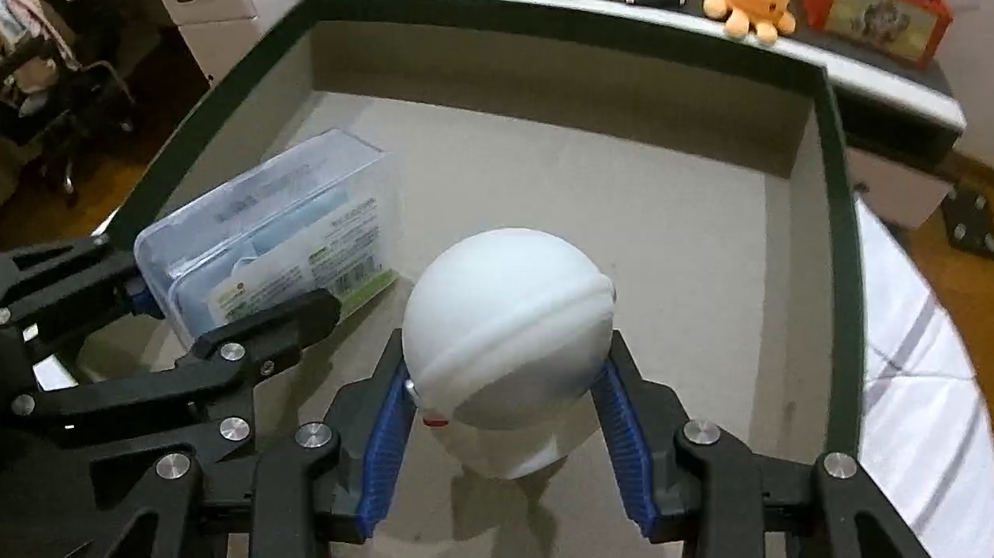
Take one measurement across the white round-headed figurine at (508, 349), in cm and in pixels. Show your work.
True size ≈ 4.0 cm
Edges: (405, 309), (593, 382)
Size in the image = √((593 - 405)² + (382 - 309)²) = 202 px
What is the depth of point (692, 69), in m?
0.198
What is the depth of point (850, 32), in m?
0.742
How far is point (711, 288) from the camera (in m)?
0.177
